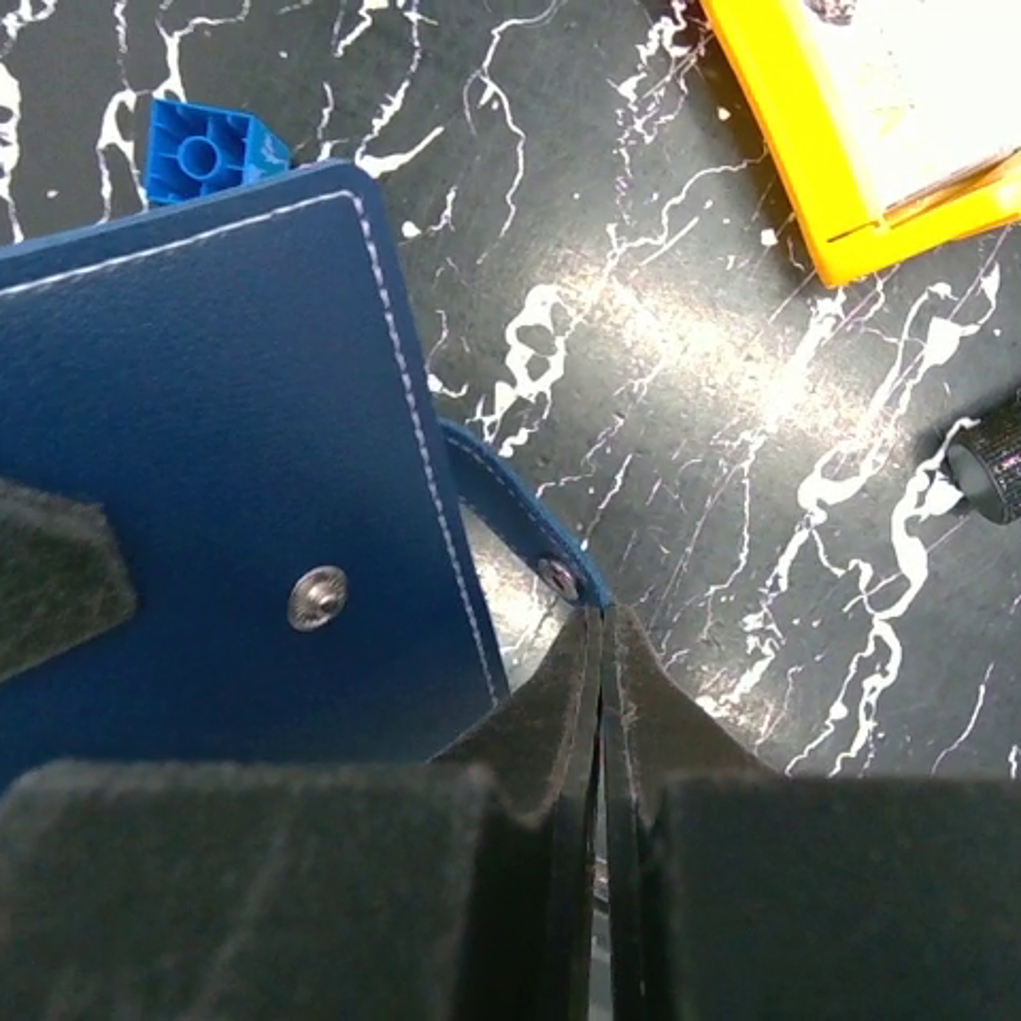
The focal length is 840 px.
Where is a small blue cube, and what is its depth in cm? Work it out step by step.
Location: (207, 149)
Edges: (149, 152), (288, 152)
Size in pixels = 288 − 149 = 139 px
Actual size ≈ 4.5 cm
Distance from the camera = focal length × actual size / size in pixels = 840 × 4.5 / 139 = 27.2 cm
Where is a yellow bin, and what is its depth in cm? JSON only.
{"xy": [854, 239], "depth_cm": 28.2}
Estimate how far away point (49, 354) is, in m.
0.08
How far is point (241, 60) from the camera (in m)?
0.30
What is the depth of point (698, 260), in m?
0.32
